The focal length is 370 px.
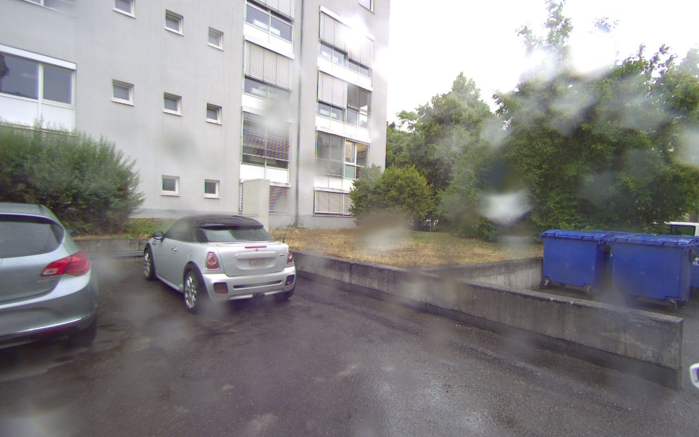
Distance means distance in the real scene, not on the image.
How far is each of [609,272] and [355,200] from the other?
39.7 feet

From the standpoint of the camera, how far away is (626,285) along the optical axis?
7135 millimetres

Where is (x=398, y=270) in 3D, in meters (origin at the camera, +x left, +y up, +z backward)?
(-0.76, -0.77, -5.61)

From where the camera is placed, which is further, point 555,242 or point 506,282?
point 555,242

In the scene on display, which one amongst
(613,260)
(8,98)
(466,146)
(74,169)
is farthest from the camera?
(466,146)

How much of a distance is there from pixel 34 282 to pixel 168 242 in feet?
8.32

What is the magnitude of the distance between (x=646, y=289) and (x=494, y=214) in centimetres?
690

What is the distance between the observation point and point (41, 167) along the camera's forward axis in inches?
311

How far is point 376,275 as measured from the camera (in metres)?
5.97

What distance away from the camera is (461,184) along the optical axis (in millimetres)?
14058

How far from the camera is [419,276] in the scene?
5.22 m

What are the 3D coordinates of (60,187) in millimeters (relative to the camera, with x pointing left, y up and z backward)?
(6333, 658, -8082)

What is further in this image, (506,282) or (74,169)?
(74,169)

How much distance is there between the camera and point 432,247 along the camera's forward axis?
9740 mm

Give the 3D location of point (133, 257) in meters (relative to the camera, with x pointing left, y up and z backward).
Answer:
(5.13, -0.90, -8.73)

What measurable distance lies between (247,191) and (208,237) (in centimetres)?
533

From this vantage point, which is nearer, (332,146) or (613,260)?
(613,260)

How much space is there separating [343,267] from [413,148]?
83.4 feet

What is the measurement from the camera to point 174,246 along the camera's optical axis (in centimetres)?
508

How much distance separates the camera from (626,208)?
1150 cm

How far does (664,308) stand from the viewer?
21.9ft

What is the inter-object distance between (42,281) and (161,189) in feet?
39.6

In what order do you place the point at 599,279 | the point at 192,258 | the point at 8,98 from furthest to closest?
the point at 8,98 > the point at 599,279 > the point at 192,258
